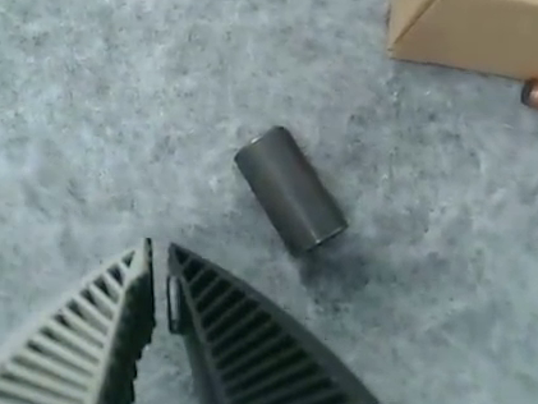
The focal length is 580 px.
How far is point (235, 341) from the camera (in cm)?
10.0
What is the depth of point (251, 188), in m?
0.168
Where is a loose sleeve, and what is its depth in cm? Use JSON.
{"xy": [290, 189], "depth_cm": 15.9}
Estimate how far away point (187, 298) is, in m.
0.112
